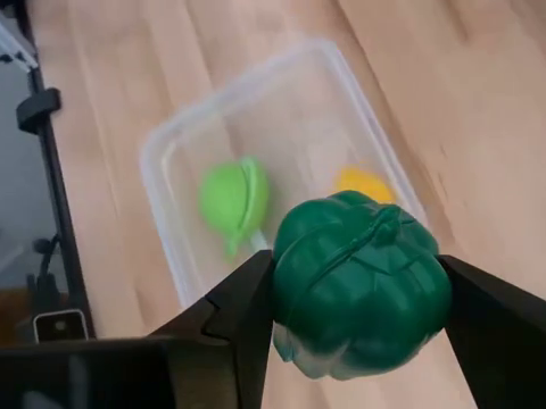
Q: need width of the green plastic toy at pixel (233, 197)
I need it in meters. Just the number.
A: 0.056
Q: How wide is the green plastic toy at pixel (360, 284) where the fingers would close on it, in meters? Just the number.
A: 0.043
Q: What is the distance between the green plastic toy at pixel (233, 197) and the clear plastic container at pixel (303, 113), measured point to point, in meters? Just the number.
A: 0.098
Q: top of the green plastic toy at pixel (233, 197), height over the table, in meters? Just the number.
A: 0.043
